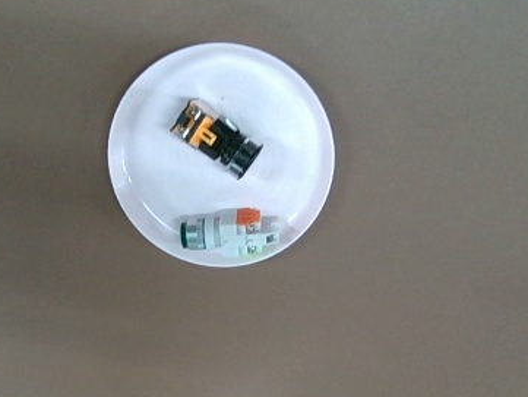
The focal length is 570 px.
Width across the white plate, please. A rough figure will do. Use a full sentence.

Side to side, the width of the white plate is about 0.18 metres.

How far away does the white plate sit from the point where this was shot? A rough figure will do. Use a full sentence.

The image puts the white plate at a depth of 0.48 metres.

